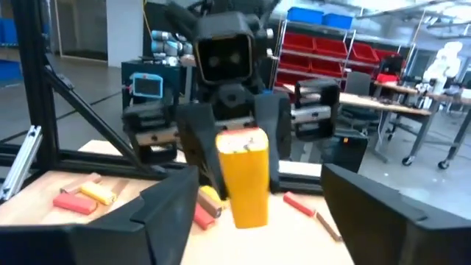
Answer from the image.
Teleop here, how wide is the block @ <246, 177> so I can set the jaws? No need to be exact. The physical width of the block @ <246, 177> comes out to 2 centimetres.
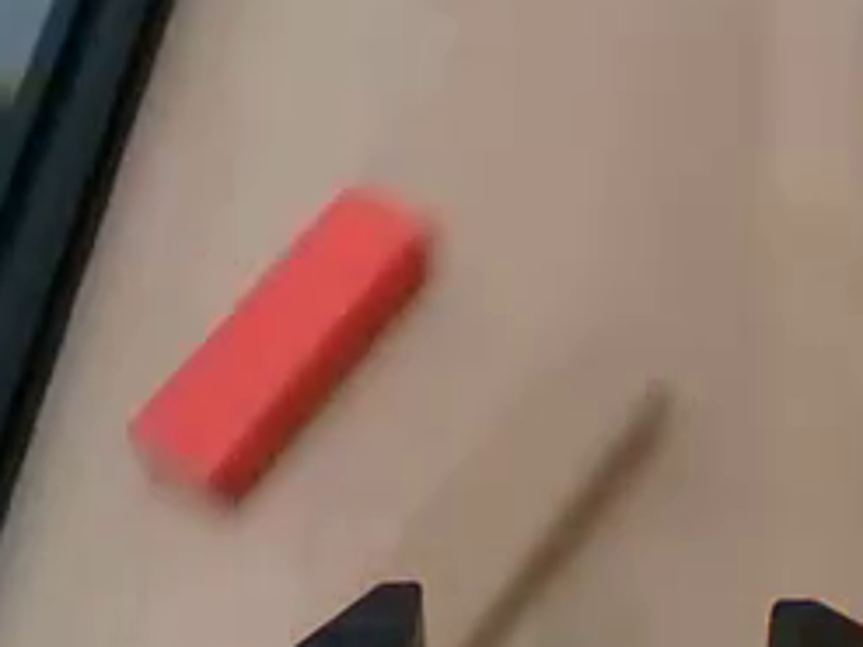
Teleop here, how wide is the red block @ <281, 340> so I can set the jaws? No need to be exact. The physical width of the red block @ <281, 340> comes out to 3 centimetres.
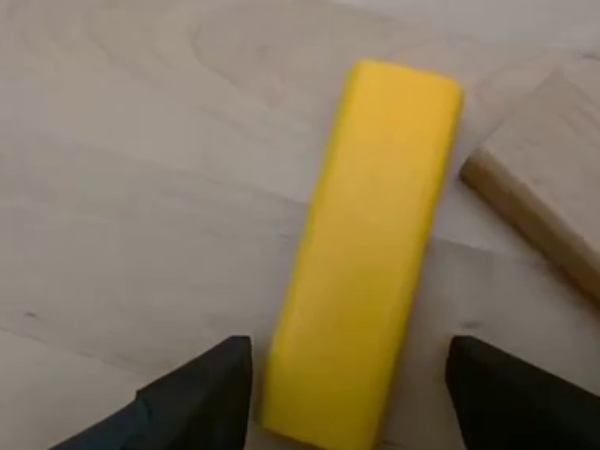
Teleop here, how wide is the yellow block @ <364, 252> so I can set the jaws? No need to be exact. The physical width of the yellow block @ <364, 252> comes out to 2 centimetres.
